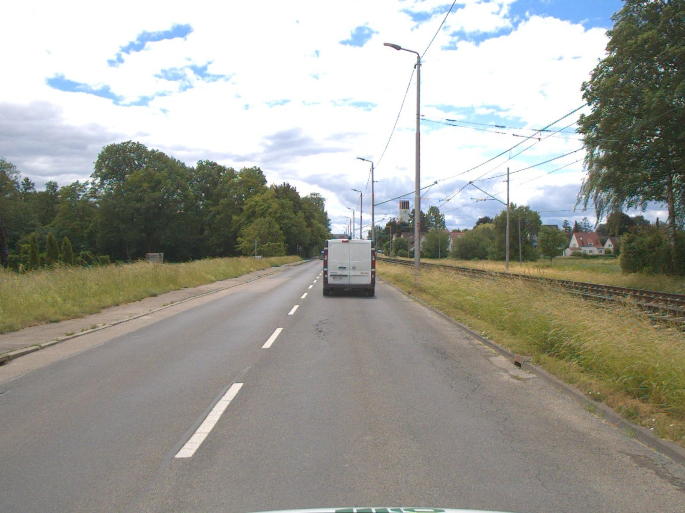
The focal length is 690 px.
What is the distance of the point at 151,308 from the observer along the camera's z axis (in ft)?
64.5

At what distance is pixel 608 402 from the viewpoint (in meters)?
7.01

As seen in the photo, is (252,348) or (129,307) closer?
(252,348)

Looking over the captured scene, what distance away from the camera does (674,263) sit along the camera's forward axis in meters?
43.0

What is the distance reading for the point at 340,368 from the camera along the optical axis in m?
9.31

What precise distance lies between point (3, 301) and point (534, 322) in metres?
10.9

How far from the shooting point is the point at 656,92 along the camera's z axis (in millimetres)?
32736

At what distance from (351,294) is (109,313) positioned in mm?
9655

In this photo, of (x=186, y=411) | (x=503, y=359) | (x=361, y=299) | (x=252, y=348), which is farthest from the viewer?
(x=361, y=299)

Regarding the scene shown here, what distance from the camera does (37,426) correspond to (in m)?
6.35

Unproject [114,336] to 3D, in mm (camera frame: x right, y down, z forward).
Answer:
(-4331, 1455, 13231)

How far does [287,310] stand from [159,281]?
9721mm

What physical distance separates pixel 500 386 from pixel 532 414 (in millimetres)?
1453

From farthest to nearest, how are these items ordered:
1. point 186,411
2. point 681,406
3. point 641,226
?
point 641,226 → point 186,411 → point 681,406

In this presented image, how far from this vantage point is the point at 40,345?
11497mm

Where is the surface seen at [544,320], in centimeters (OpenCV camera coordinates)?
(296, 90, 1011)

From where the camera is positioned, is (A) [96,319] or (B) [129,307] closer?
(A) [96,319]

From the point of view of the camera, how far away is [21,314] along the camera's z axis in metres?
14.8

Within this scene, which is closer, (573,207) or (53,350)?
(53,350)

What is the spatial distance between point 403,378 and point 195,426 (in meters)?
3.22

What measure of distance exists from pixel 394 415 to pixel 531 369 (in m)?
3.44

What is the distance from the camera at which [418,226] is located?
26.5 meters

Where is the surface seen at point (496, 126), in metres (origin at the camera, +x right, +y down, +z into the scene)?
(5.97, -4.82, 26.70)
